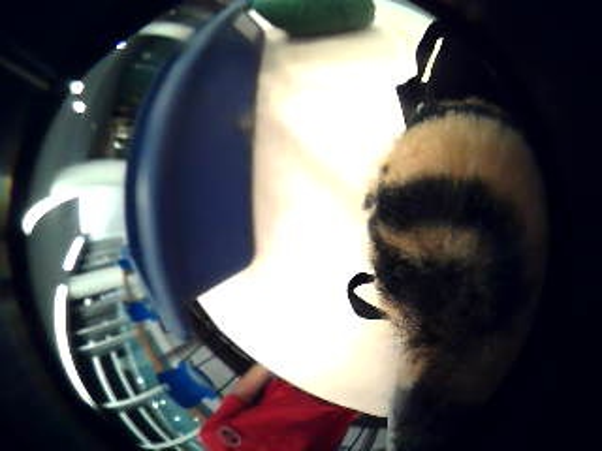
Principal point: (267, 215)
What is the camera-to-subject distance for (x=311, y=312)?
135 mm

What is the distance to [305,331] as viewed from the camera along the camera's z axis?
14.0cm

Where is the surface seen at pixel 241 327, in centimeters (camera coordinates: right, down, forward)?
(-4.1, 17.8, 19.2)

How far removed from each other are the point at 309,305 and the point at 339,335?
0.053 metres

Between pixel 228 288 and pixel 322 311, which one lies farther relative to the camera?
pixel 228 288

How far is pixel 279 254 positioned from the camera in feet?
0.492

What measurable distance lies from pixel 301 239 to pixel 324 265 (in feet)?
0.109

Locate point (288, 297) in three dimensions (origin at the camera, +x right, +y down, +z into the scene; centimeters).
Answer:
(2.4, 9.2, 14.8)

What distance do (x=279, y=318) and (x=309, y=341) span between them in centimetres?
4.9

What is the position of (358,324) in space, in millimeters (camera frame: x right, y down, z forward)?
(92, 110, 110)

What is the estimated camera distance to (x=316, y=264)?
0.131 meters

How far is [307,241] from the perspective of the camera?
0.134 metres

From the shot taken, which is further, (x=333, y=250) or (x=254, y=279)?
(x=254, y=279)

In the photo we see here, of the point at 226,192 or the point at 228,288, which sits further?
the point at 228,288

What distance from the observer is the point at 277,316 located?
158mm

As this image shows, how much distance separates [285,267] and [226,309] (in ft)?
0.450

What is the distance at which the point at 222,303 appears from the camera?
20.4 cm

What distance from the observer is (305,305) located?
13.8 centimetres

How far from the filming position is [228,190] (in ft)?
0.380

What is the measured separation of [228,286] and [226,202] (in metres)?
0.139

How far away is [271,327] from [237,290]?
70 millimetres
